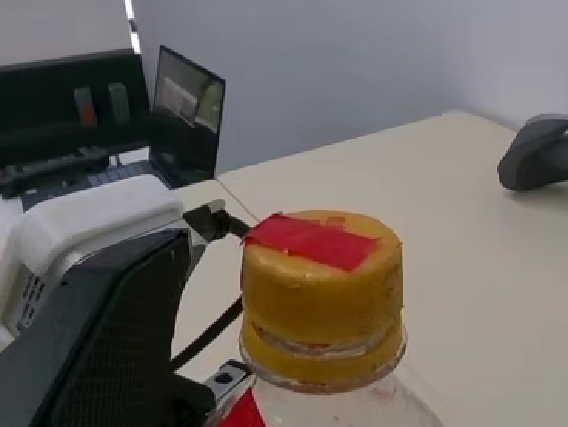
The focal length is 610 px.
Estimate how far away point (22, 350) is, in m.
0.065
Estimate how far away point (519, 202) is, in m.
0.637
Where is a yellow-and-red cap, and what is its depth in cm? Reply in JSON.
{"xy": [320, 284], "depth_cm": 9.0}
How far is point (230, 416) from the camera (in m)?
0.115
